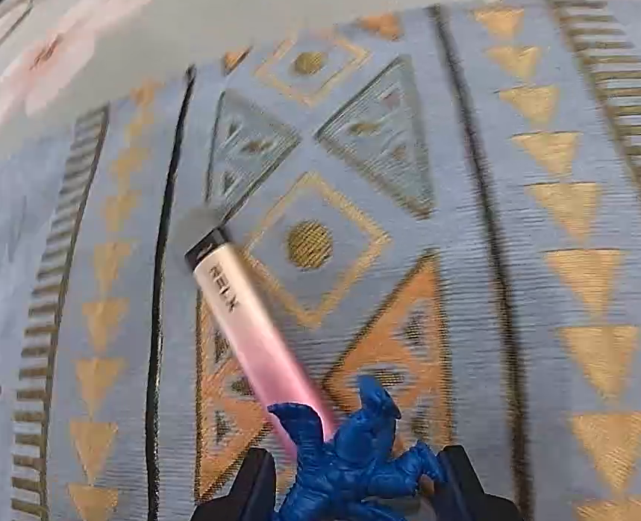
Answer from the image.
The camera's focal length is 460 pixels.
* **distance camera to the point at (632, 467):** 91 millimeters
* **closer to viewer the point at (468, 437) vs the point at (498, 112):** the point at (468, 437)
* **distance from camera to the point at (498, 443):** 103 millimeters
